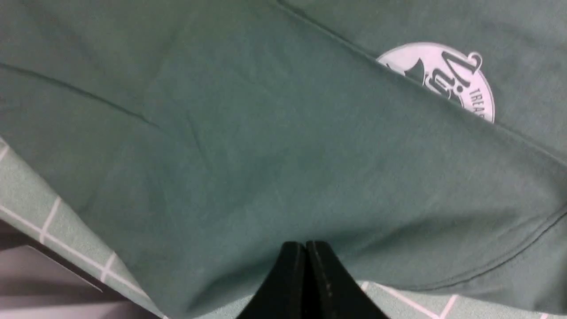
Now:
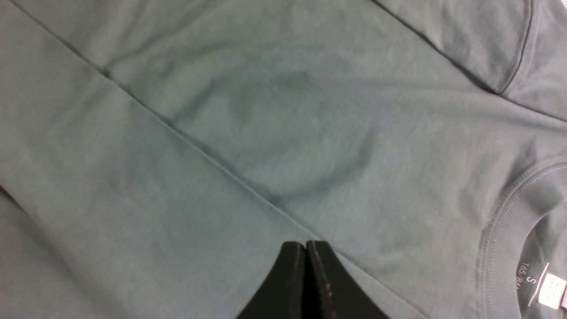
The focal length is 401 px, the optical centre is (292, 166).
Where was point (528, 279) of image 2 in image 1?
out of view
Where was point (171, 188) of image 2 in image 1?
out of view
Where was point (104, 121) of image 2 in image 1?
out of view
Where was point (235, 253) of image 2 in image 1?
[420, 19]
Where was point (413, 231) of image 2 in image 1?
out of view
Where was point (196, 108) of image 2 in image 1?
out of view
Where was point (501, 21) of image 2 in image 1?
out of view
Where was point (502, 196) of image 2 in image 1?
out of view
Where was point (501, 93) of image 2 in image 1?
out of view
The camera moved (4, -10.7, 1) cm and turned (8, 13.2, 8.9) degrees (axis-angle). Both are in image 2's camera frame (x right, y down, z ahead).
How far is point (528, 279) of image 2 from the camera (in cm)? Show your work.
Match in image 1: out of view, so can't triangulate
Depth by eye ~ 26.2 cm
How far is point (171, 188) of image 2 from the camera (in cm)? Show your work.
Match in image 1: out of view, so can't triangulate
Depth by eye ~ 23.6 cm
